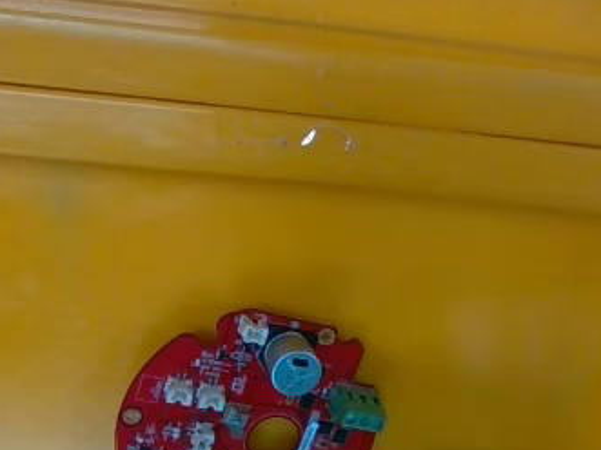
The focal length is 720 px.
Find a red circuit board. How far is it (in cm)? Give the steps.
Position in the image: (151, 443)
Endpoints: (116, 442), (329, 416)
Span in pixels = sqrt((329 - 116)^2 + (442 - 416)^2) = 215 px
True span ≈ 7.3 cm
Distance from the camera = focal length * true span / span in pixels = 720 * 7.3 / 215 = 24.4 cm
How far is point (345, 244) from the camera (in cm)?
23.2
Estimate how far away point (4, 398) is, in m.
0.25
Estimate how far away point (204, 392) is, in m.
0.24
